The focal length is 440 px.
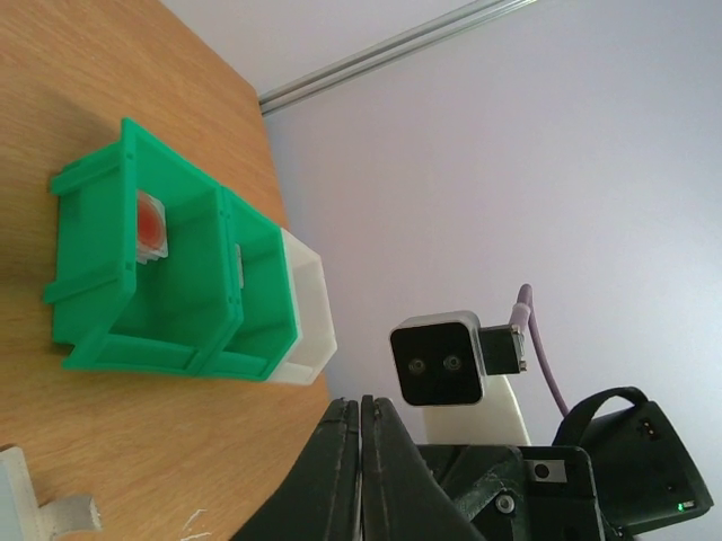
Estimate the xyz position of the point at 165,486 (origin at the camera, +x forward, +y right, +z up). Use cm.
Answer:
(36.0, -15.8, -18.0)

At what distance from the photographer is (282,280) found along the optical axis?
51.3 cm

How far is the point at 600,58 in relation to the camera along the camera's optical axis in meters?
0.70

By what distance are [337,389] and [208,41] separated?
605 millimetres

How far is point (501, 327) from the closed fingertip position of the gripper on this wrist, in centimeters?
13.4

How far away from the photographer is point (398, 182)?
0.78 m

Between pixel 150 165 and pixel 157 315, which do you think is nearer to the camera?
pixel 150 165

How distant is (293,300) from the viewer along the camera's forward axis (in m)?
0.51

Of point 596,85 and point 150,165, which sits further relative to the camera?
point 596,85

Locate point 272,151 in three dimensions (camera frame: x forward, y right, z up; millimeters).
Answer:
(849, -164, 223)

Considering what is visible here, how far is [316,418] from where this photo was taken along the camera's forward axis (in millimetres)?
658

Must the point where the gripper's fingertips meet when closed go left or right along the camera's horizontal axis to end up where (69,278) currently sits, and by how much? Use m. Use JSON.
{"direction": "left", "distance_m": 0.199}

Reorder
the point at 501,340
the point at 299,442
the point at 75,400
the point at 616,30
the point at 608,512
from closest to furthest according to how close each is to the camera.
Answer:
the point at 501,340
the point at 608,512
the point at 75,400
the point at 299,442
the point at 616,30

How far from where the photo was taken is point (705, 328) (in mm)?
622

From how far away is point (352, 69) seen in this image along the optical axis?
0.81 metres

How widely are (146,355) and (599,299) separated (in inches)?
24.68

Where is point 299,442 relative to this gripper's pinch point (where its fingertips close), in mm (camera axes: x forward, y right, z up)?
(493, -78, -201)

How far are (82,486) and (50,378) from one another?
7.6 cm

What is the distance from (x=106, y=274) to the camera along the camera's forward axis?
0.29 metres

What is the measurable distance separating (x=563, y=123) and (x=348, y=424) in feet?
2.48

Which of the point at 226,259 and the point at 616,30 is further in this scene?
the point at 616,30

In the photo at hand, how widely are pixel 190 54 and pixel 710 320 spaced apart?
83.2 cm

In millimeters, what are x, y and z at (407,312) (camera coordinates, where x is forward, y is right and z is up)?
(747, 85, -77)

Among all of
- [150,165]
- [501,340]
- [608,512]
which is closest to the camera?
[501,340]

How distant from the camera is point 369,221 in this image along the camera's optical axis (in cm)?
78.1

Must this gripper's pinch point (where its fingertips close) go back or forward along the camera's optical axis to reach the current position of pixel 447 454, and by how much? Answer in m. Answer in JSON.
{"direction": "forward", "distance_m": 0.100}

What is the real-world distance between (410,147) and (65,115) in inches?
21.00
